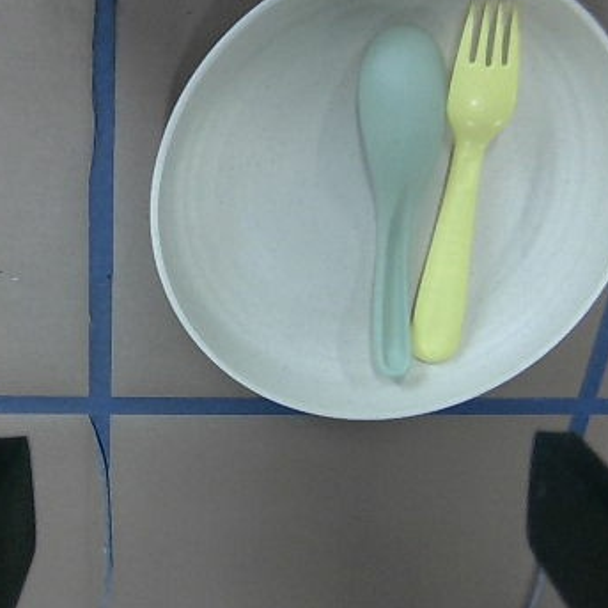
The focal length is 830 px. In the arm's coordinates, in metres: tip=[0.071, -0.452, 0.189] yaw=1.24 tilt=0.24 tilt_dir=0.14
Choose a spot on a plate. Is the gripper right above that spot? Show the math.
Plate: pixel (263, 224)
Going straight down, the gripper lands at: (203, 153)
Error right in the image ~ 0.024 m
Error up in the image ~ -0.033 m
Image right, in the arm's axes = (cos(yaw), sin(yaw)) = (cos(1.24), sin(1.24)) = (0.325, 0.946)
Image up, in the arm's axes = (-sin(yaw), cos(yaw)) = (-0.946, 0.325)
Move = error right * image right + error up * image up = 0.024 * (0.325, 0.946) + (-0.033) * (-0.946, 0.325) = (0.039, 0.012) m
Target = tip + move = (0.071, -0.452) + (0.039, 0.012) = (0.110, -0.440) m
Length of the move = sqrt(0.039**2 + 0.012**2) = 0.041 m
Lined up (within 0.02 m)? 0.041 >= 0.02, so no
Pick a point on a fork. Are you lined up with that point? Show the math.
Fork: pixel (486, 64)
Going straight down, the gripper lands at: (203, 153)
Error right in the image ~ 0.108 m
Error up in the image ~ 0.035 m
Image right, in the arm's axes = (cos(yaw), sin(yaw)) = (cos(1.24), sin(1.24)) = (0.325, 0.946)
Image up, in the arm's axes = (-sin(yaw), cos(yaw)) = (-0.946, 0.325)
Move = error right * image right + error up * image up = 0.108 * (0.325, 0.946) + 0.035 * (-0.946, 0.325) = (0.002, 0.114) m
Target = tip + move = (0.071, -0.452) + (0.002, 0.114) = (0.073, -0.338) m
Length of the move = sqrt(0.002**2 + 0.114**2) = 0.114 m
Lined up (within 0.02 m)? 0.114 >= 0.02, so no
